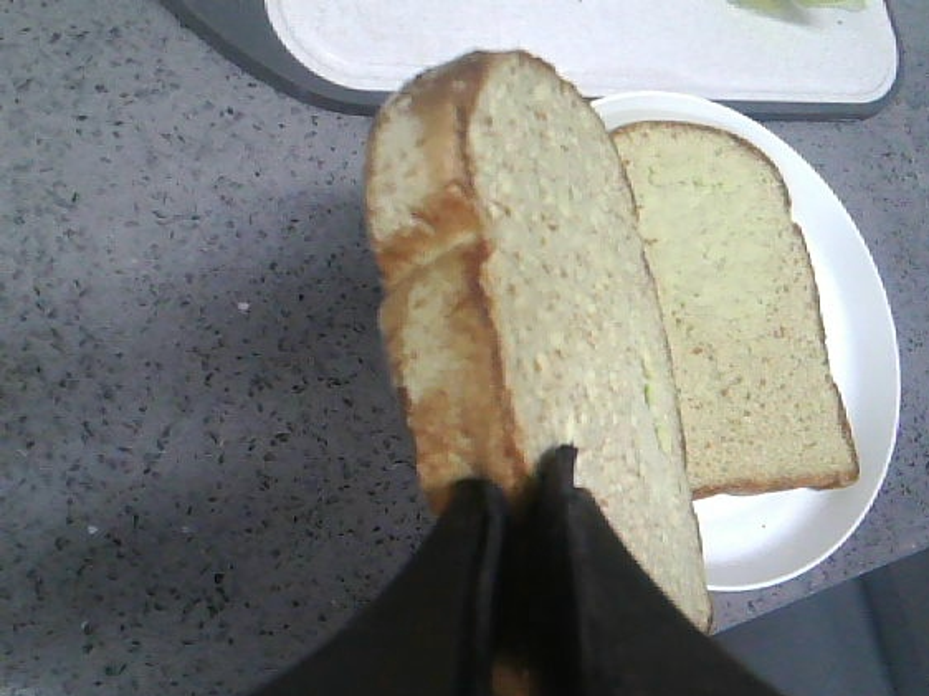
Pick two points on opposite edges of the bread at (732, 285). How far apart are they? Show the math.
Real span ≈ 13.7 cm
Endpoints: (697, 127), (778, 488)
Span in pixels = √((778 − 697)² + (488 − 127)²) = 370 px
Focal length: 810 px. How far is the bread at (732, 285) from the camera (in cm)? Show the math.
Depth = focal length × real span ÷ span in pixels = 810 × 13.7 ÷ 370 = 30.0 cm
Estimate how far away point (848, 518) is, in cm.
30.2
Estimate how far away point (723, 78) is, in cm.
34.5
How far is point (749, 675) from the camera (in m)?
0.07
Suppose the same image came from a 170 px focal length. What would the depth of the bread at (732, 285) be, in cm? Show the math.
Depth = focal length × real span ÷ span in pixels = 170 × 13.7 ÷ 370 = 6.3 cm
